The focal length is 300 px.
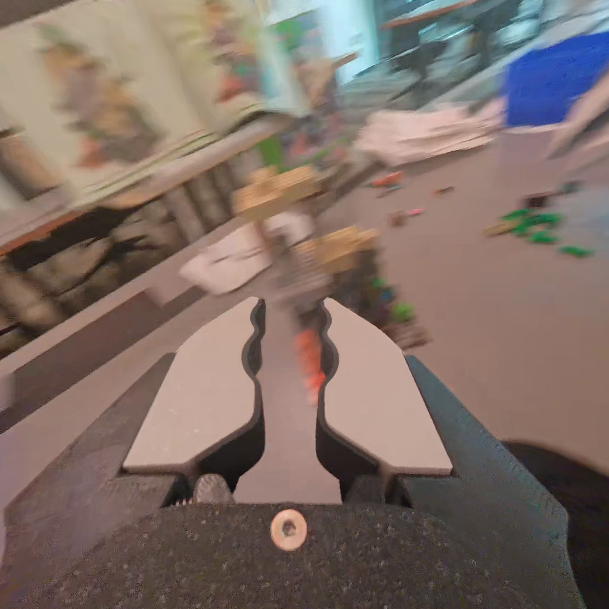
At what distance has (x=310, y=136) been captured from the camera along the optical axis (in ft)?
2.058

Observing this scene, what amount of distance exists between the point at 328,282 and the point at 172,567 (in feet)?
0.746

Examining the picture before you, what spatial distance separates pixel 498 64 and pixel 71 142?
1.339 m

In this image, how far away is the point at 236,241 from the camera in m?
0.566

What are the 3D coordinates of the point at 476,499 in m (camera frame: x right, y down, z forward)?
(0.033, 0.038, 0.056)

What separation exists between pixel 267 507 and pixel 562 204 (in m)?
0.526

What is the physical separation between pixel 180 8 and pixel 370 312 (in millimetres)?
432

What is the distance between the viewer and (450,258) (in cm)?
39.1

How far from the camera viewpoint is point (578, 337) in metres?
0.270

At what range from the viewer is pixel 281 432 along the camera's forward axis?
10.62 inches

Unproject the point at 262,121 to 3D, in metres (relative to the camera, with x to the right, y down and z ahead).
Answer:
(-0.062, -0.261, 0.448)

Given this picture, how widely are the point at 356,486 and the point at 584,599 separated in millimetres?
192

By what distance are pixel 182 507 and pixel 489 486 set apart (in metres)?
0.059

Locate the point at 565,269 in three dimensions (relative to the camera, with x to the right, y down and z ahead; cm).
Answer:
(27.5, -3.6, 33.2)

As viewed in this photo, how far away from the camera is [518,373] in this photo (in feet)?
0.850

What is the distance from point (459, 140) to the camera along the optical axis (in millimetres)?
636

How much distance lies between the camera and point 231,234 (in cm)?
60.4

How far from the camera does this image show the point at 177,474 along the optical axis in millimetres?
58
